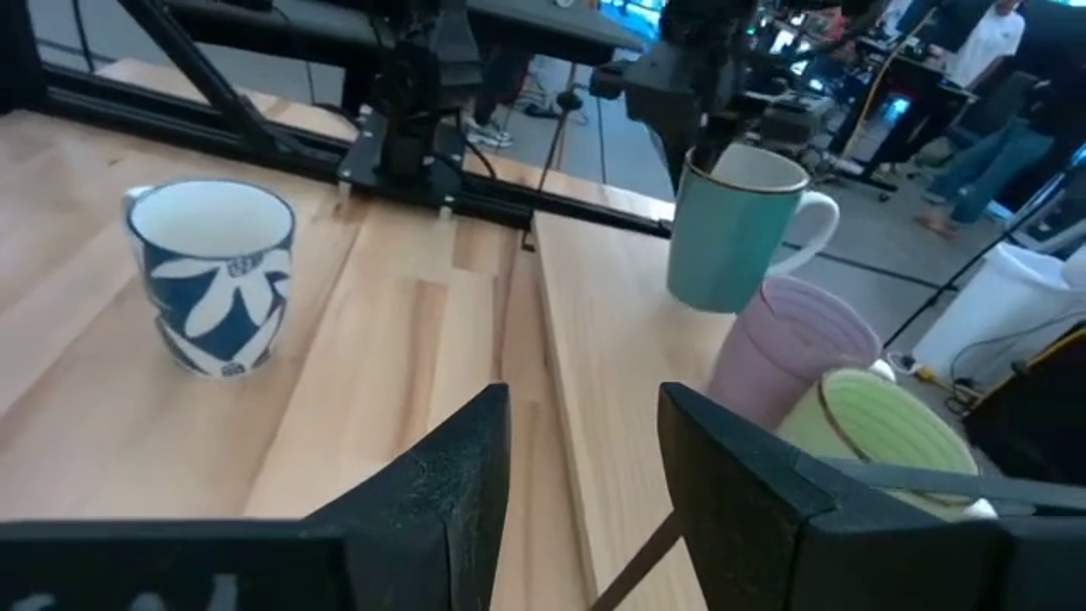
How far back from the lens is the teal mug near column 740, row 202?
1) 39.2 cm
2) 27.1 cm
1
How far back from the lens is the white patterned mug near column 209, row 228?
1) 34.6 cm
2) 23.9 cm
1
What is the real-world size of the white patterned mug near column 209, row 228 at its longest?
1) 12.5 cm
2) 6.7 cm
1
